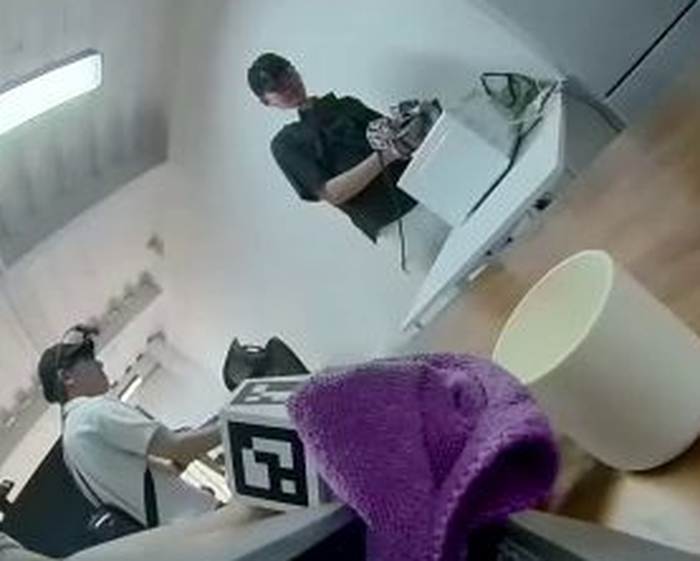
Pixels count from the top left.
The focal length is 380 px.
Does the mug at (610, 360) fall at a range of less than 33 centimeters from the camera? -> yep
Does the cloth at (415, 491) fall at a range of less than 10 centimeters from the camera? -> yep
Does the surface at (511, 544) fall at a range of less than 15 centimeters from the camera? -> yep
